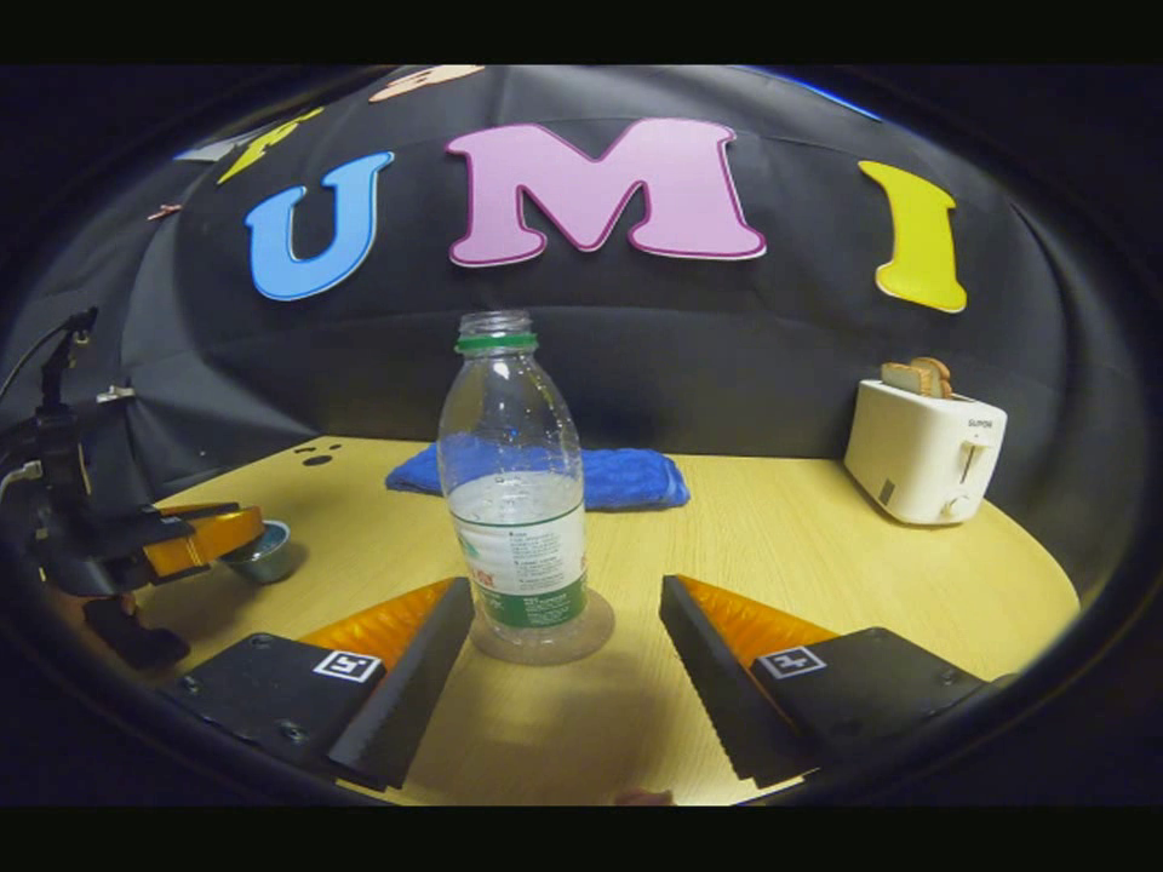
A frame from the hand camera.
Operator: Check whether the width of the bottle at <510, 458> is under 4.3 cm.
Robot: no
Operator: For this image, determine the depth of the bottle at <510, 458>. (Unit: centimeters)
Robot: around 15.9 cm
